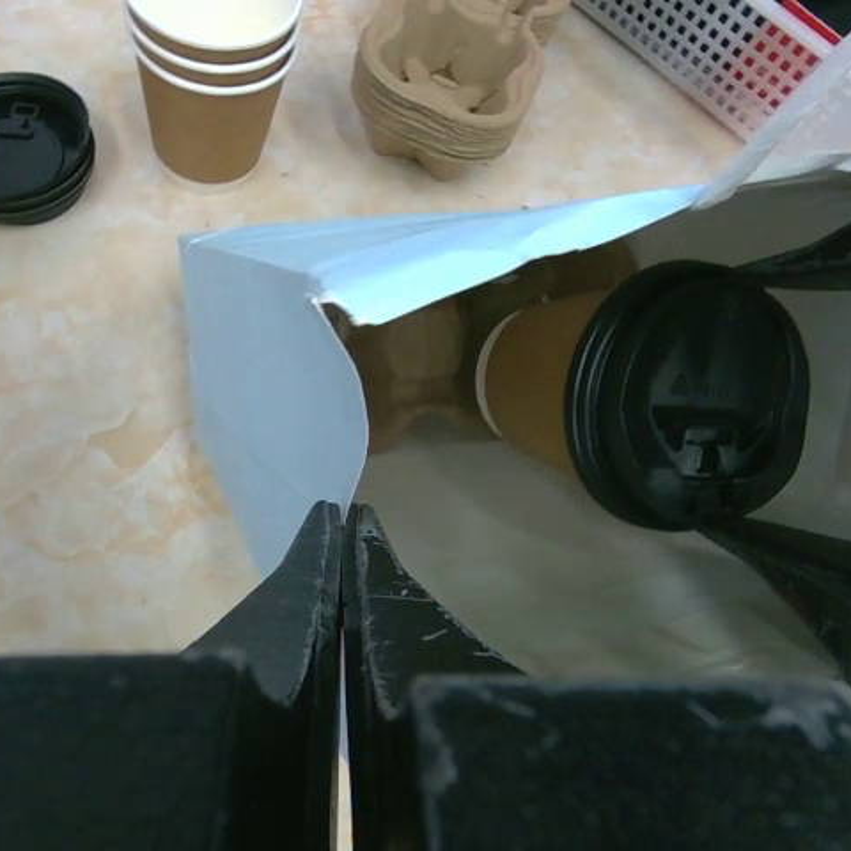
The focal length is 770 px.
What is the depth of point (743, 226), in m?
0.231
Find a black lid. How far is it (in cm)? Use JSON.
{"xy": [688, 394], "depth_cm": 23.9}
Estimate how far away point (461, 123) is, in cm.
43.2
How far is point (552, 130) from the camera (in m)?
0.545
